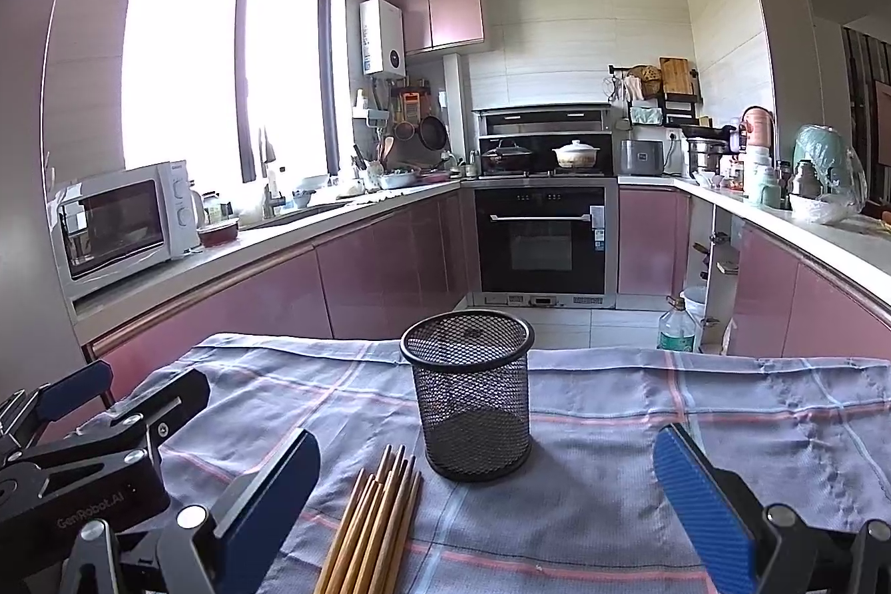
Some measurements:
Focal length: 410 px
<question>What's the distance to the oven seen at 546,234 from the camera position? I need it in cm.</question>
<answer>238.0 centimeters</answer>
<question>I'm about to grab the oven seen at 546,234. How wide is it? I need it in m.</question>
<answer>0.835 meters</answer>
